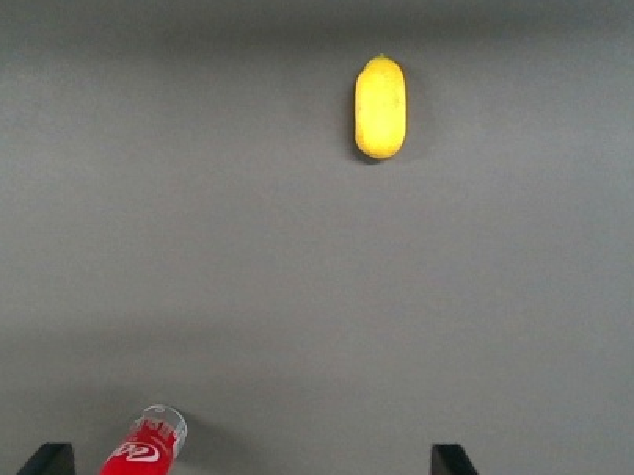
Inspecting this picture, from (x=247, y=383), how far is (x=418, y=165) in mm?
262

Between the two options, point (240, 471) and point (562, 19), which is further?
point (240, 471)

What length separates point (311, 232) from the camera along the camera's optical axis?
1.897 ft

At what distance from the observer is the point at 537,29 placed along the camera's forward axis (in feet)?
1.838

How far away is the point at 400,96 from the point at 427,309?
0.661 feet

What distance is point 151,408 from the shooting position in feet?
1.964

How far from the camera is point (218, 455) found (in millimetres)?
604

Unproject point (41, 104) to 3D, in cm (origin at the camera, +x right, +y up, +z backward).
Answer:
(-25.1, 12.2, -55.9)

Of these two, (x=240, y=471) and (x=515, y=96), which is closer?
(x=515, y=96)

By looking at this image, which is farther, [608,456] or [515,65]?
[608,456]

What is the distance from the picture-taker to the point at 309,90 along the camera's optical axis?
1.845 feet

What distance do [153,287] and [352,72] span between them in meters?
0.271

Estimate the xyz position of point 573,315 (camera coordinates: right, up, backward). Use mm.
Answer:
(239, -73, -595)

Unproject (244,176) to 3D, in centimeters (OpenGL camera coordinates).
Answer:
(-6.7, 5.6, -57.1)

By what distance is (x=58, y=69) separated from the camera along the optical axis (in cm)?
55.6

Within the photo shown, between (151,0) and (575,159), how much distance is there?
1.325ft

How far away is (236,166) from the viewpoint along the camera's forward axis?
0.569m

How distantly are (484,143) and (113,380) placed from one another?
1.358ft

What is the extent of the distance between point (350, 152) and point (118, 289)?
25.3 cm

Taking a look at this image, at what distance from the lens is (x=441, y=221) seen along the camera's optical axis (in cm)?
57.9

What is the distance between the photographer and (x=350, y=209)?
1.888 ft
